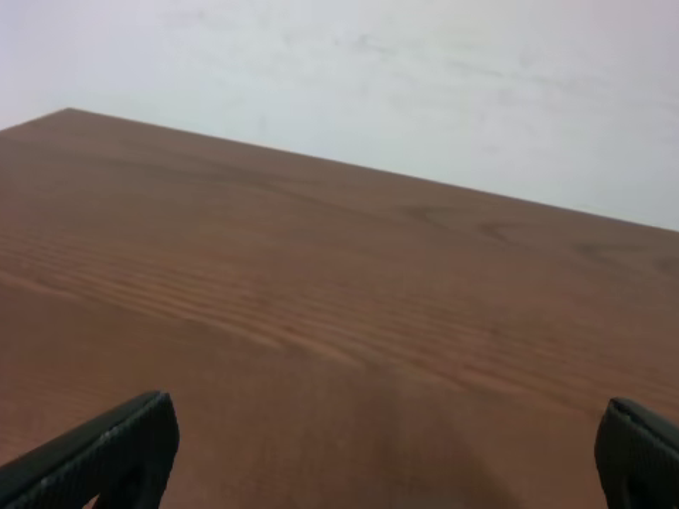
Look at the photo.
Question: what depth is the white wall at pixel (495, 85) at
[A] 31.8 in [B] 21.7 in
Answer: [B] 21.7 in

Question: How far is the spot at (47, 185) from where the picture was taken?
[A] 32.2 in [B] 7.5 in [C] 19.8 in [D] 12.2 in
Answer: [C] 19.8 in

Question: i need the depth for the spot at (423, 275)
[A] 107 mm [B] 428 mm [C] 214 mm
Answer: [B] 428 mm

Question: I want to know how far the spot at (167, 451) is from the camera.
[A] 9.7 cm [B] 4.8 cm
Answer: [A] 9.7 cm

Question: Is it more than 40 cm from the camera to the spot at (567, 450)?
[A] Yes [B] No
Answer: [B] No

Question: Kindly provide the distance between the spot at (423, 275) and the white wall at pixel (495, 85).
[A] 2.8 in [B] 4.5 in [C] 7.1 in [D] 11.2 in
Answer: [D] 11.2 in

